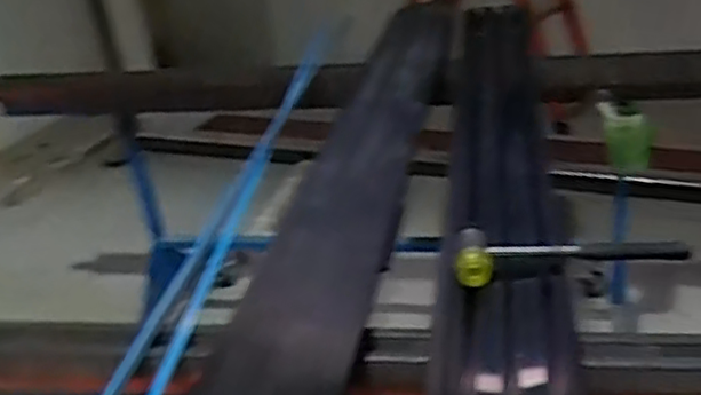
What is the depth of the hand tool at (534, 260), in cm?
96.6
